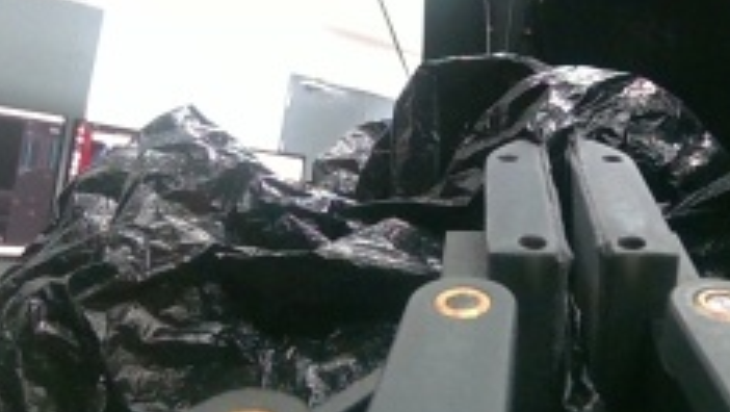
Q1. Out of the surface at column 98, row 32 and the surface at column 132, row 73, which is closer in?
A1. The surface at column 98, row 32

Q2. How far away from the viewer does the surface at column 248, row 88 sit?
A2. About 4.2 meters

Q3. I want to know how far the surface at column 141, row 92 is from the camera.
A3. About 3.9 meters

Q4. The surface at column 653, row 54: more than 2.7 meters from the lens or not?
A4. Nope

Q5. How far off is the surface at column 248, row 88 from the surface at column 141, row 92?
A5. About 0.6 meters

